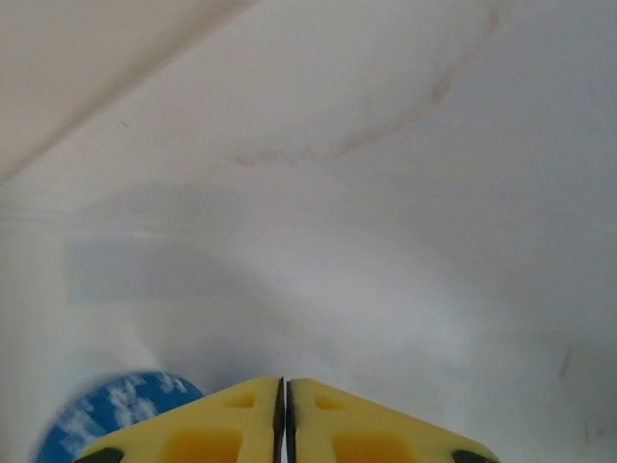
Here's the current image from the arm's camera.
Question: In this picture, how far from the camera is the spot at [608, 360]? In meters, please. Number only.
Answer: 0.088

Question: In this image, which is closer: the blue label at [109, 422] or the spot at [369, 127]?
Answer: spot at [369, 127]

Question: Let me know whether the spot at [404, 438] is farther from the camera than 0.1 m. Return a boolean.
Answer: false

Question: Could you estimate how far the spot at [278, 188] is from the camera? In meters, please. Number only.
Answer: 0.155

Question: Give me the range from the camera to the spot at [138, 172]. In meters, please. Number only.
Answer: 0.232

